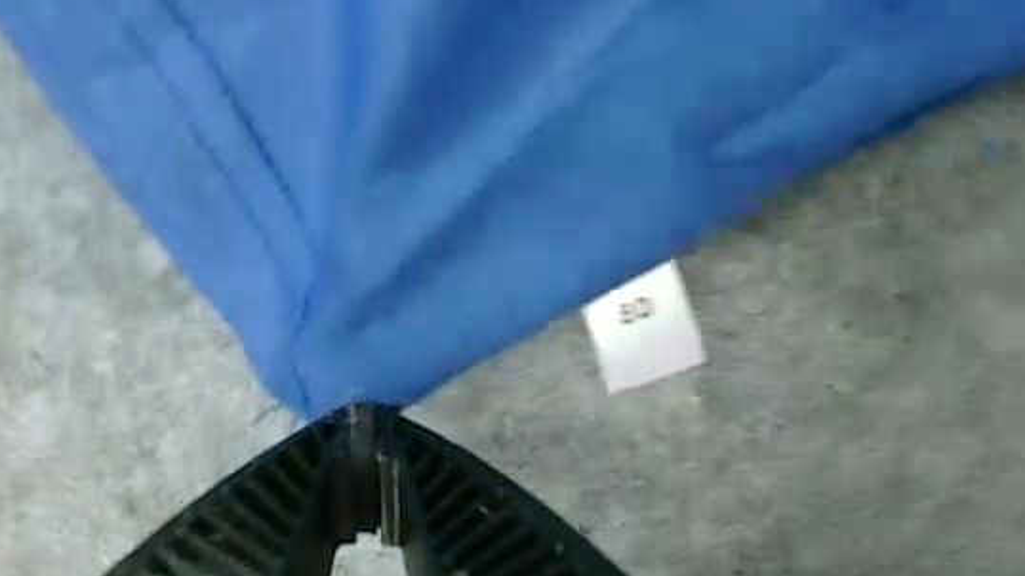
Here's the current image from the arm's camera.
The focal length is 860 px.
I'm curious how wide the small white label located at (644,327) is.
0.017m

